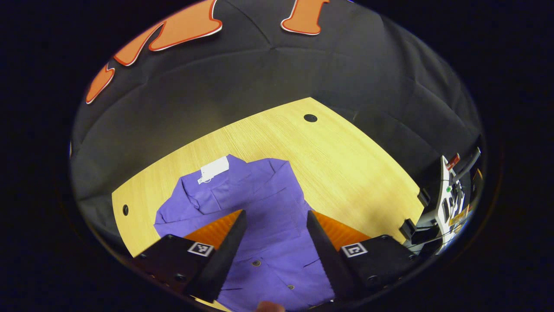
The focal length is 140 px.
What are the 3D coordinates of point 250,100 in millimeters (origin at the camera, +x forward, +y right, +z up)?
(444, -91, 234)

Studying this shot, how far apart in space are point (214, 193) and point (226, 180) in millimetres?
55

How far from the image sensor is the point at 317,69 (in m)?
0.42

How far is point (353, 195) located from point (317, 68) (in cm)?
53.6

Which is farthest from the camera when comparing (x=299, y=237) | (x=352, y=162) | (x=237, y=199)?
(x=352, y=162)

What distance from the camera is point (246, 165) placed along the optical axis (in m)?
0.41

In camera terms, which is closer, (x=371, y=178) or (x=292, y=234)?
(x=292, y=234)

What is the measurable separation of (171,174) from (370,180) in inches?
27.22

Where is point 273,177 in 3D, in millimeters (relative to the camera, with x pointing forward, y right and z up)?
(382, -7, -57)

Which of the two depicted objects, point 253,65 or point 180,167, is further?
point 180,167

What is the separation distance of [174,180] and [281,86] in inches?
21.21

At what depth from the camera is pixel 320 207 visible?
1.105ft

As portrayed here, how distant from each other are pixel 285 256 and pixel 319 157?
0.34 meters

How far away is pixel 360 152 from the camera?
17.60 inches

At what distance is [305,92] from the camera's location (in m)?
0.55

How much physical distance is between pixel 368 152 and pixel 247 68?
523 mm

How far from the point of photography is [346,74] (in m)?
0.49

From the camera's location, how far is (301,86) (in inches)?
19.31

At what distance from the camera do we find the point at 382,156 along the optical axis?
43.7 centimetres

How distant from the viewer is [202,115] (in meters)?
0.38

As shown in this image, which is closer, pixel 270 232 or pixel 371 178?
pixel 270 232

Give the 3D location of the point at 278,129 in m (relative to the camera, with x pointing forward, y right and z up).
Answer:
(0.509, 0.007, 0.126)

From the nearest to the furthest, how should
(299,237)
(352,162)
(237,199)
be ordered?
(299,237)
(237,199)
(352,162)
